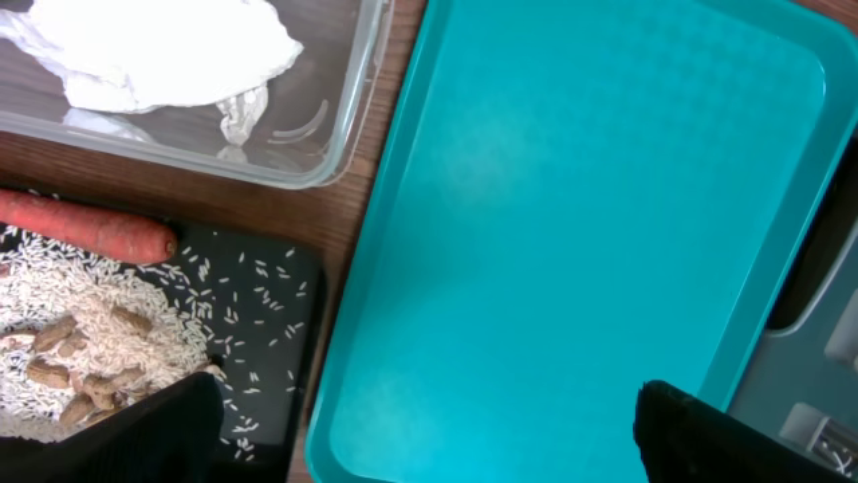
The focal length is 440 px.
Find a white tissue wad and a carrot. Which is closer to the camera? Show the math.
White tissue wad: at (141, 55), depth ≈ 21.9 cm
Carrot: at (124, 236), depth ≈ 24.4 cm
Comparison: 21.9 < 24.4
Closer: white tissue wad
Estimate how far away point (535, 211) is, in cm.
29.7
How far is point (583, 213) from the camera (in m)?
0.302
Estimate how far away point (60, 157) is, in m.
0.258
